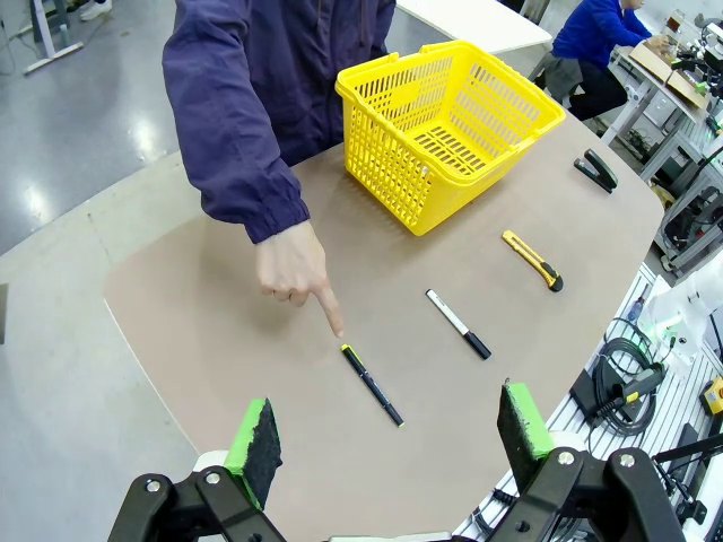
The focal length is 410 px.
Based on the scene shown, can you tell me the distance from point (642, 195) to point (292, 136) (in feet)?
2.920

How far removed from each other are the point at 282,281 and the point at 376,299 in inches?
6.94

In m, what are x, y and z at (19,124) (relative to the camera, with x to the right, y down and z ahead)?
(-2.057, -0.907, 1.734)

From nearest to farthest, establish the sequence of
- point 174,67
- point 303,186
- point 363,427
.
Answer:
point 174,67 → point 363,427 → point 303,186

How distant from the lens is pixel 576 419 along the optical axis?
2.332ft

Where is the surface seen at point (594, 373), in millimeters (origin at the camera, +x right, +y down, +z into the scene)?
(504, 212, 757)

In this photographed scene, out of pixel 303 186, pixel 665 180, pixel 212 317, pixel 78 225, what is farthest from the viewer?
pixel 665 180

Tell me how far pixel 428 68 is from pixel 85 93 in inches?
91.51

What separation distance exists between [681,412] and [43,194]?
8.546ft

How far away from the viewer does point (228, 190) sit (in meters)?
0.430

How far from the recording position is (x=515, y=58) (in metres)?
2.724

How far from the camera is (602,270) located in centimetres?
72.2

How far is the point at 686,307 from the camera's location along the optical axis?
76.0 centimetres

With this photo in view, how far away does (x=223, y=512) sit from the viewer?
8.2cm

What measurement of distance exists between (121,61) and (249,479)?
2924 millimetres

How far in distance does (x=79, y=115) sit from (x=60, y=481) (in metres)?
1.910

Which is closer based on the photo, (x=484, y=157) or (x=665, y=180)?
(x=484, y=157)

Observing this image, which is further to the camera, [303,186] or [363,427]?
[303,186]

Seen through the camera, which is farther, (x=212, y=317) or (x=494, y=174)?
(x=494, y=174)

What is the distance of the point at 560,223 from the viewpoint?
2.487ft

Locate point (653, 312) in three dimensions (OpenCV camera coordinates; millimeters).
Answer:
(758, 98, 859)

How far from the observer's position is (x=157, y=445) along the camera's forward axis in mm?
1206

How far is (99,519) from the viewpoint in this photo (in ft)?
3.377
